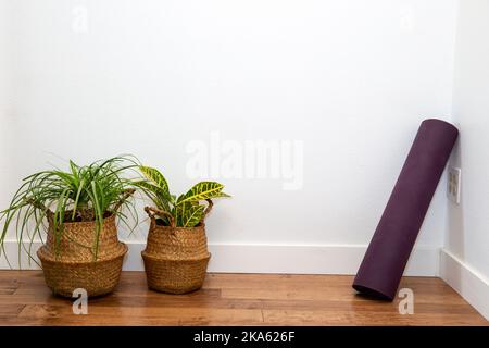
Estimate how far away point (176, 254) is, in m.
1.976
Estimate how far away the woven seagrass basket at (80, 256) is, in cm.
186.4
